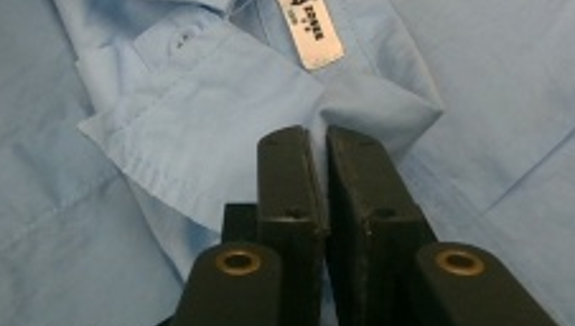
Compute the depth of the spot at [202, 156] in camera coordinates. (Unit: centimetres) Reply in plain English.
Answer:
In camera coordinates, the spot at [202, 156] has a depth of 12.4 centimetres.
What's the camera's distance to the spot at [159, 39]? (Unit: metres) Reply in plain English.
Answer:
From the viewpoint of this photo, the spot at [159, 39] is 0.158 metres away.
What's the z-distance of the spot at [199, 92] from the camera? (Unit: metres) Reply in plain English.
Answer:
From the viewpoint of this photo, the spot at [199, 92] is 0.134 metres away.
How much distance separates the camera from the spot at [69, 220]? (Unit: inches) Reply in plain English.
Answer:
The spot at [69, 220] appears at a camera distance of 6.0 inches.
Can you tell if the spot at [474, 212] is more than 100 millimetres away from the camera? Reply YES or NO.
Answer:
YES
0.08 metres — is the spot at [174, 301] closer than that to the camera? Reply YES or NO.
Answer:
NO
